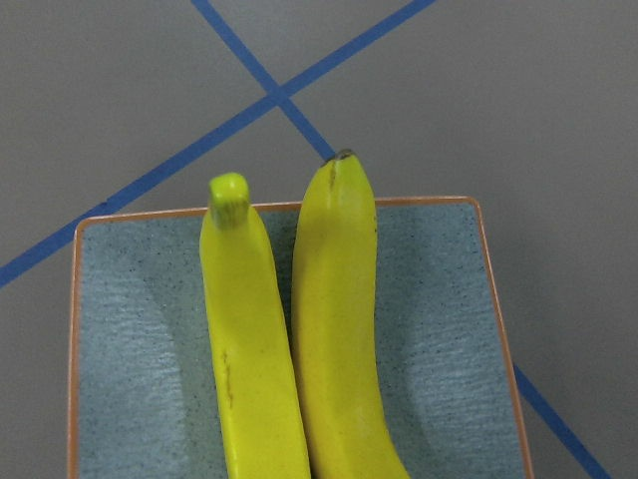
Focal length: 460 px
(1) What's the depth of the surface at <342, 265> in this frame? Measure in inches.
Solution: Around 7.6 inches.
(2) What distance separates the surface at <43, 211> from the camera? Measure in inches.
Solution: Around 10.9 inches.
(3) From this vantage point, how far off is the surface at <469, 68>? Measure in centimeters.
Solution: Around 35.5 centimeters.
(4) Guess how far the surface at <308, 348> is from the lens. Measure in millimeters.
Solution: Around 194 millimeters.
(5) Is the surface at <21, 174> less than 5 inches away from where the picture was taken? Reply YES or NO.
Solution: NO.
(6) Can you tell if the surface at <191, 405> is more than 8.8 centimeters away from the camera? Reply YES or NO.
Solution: YES.
